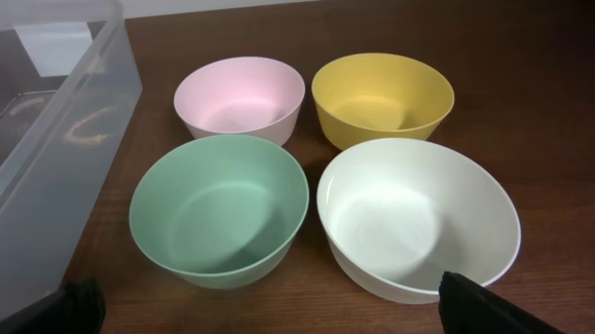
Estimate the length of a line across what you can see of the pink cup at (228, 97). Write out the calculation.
True span ≈ 11.9 cm
Opposite edges: (175, 93), (300, 103)
Apparent span = sqrt((300 - 175)^2 + (103 - 93)^2) = 125 px
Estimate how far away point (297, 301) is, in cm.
21.8
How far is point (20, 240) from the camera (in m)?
0.191
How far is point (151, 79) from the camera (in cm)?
41.9
